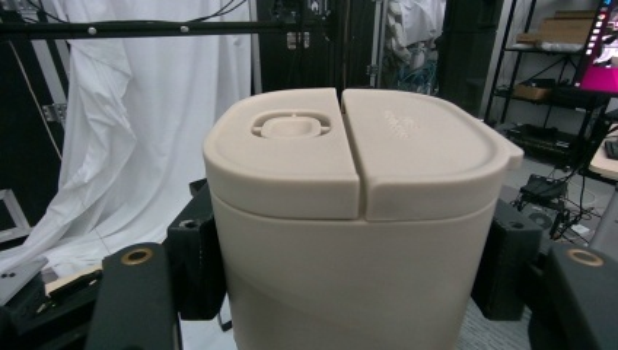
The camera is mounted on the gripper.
From the camera, how far is point x=354, y=47? Give it in m. Number only. 2.25
From the camera, how far is point x=191, y=51? Give it in m. Number only. 1.63
From the camera, how far is point x=161, y=196? Give it in m. Number only. 1.72
From the camera, how far is point x=79, y=129? Give it in m. Number only. 1.42
From the camera, how far is point x=111, y=101? Give it in m. Number only. 1.43
